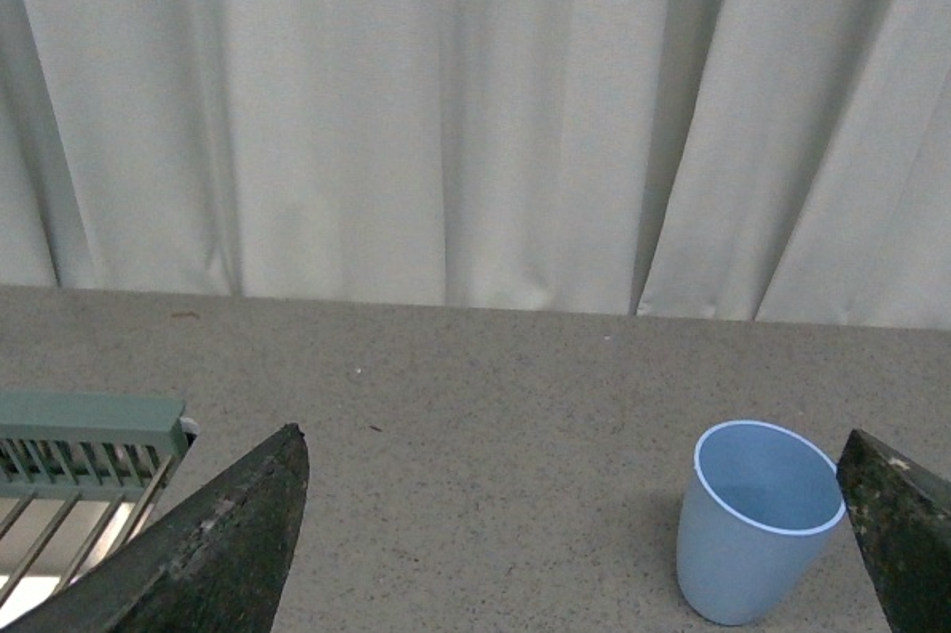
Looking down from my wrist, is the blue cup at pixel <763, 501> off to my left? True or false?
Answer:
false
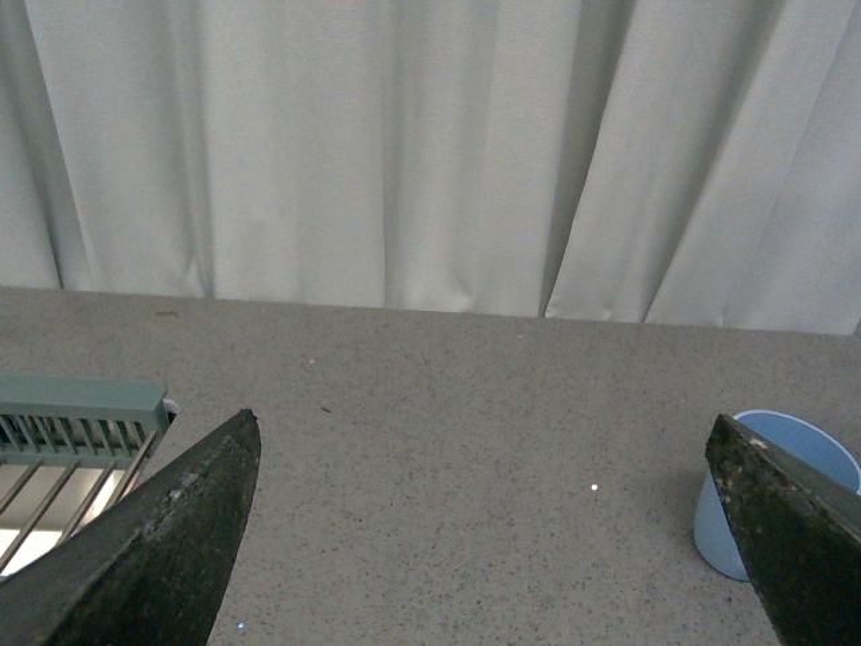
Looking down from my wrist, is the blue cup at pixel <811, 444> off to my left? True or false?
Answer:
false
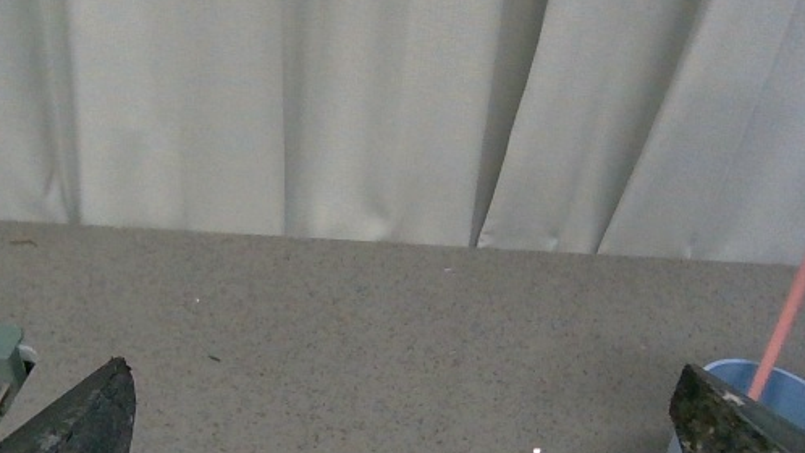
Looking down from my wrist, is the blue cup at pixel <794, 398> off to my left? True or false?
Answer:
false
